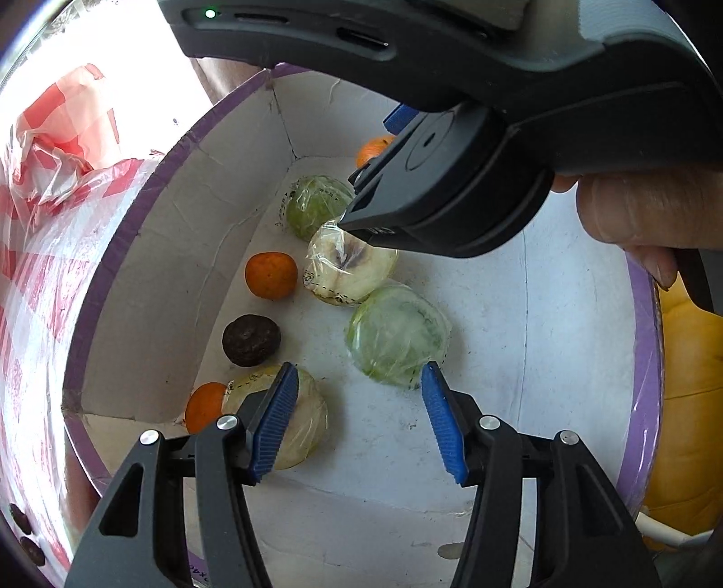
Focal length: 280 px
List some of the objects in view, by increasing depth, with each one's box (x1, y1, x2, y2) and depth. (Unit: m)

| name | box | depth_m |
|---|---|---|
| white cardboard box | [65, 66, 661, 588] | 0.139 |
| pale wrapped round vegetable | [222, 365, 328, 470] | 0.148 |
| pale wrapped round vegetable | [346, 285, 451, 389] | 0.151 |
| dark brown round fruit | [222, 314, 281, 367] | 0.168 |
| pale wrapped round vegetable | [286, 175, 353, 242] | 0.201 |

